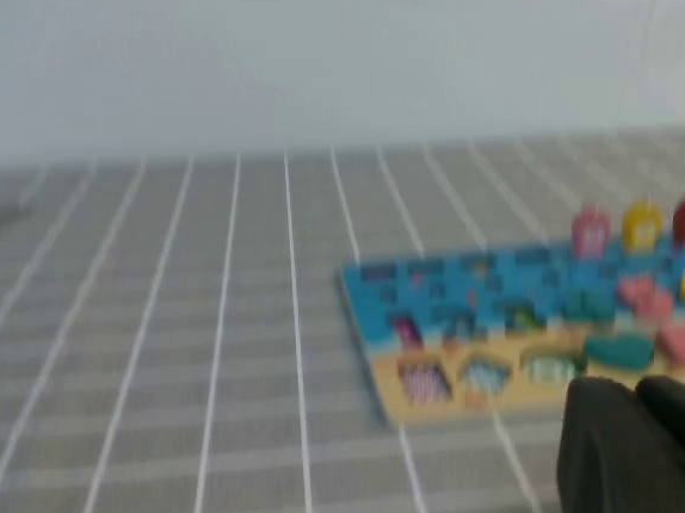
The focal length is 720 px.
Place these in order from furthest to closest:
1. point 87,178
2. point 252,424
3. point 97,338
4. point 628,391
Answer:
point 87,178 > point 97,338 > point 252,424 > point 628,391

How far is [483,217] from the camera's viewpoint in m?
0.584

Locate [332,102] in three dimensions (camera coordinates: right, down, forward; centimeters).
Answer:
(-1.0, -15.7, 74.3)

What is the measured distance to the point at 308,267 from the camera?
0.518 m

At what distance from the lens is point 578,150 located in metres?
0.724

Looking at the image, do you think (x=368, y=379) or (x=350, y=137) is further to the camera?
(x=350, y=137)

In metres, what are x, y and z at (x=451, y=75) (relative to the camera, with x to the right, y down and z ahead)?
(0.111, -0.183, 0.741)

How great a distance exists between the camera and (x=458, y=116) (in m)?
0.761

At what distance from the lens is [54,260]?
0.546 meters

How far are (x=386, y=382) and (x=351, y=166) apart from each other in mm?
362

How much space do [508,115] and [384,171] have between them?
6.56 inches

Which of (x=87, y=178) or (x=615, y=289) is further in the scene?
(x=87, y=178)

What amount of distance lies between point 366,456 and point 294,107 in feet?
1.560

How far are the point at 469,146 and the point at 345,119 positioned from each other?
5.14 inches

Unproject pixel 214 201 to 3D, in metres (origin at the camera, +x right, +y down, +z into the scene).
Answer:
(-0.113, -0.049, 0.641)

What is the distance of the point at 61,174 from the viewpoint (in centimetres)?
71.6

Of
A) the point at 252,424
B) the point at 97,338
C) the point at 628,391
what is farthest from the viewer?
the point at 97,338

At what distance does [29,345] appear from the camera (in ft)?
1.452

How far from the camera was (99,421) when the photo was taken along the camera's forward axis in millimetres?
373

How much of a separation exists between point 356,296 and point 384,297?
1.9 cm

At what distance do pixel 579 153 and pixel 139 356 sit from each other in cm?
48.3

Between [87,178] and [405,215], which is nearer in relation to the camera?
[405,215]

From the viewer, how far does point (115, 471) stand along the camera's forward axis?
339mm
